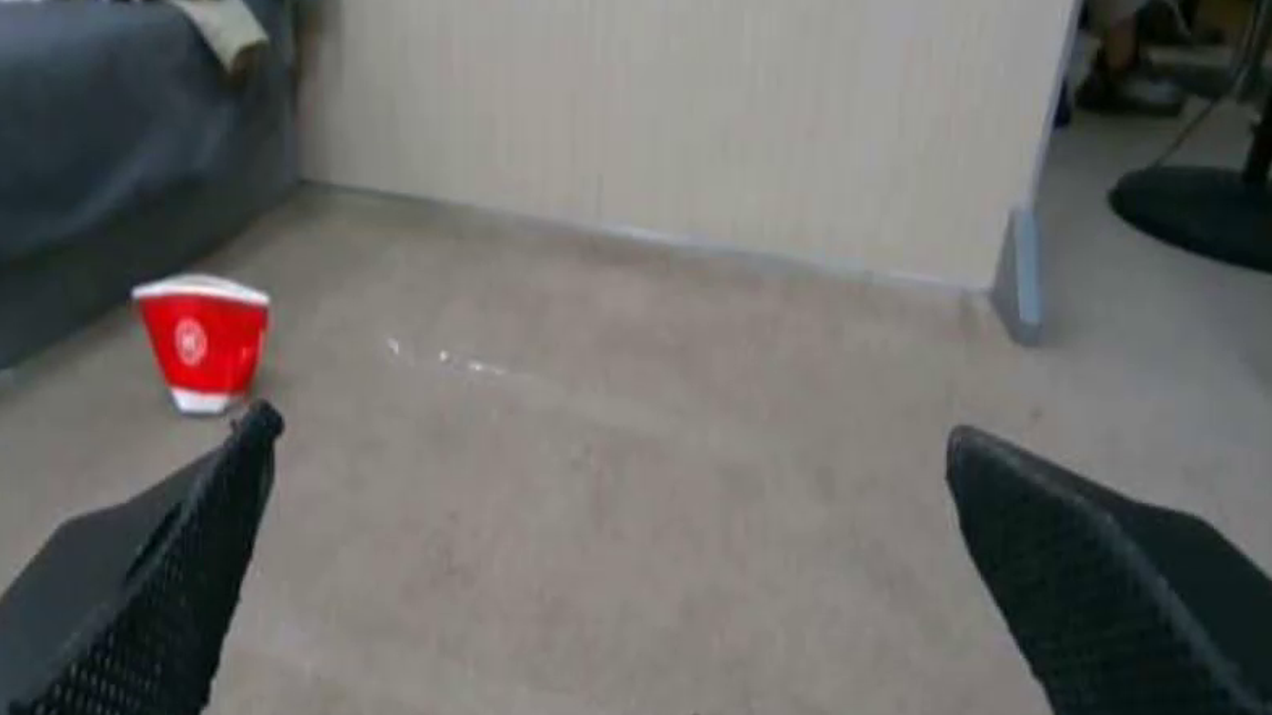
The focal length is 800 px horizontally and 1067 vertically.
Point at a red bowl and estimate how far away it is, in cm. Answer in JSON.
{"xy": [206, 321], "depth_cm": 85.9}
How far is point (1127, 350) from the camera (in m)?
1.083
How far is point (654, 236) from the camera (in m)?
1.299
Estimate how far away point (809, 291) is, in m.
1.179
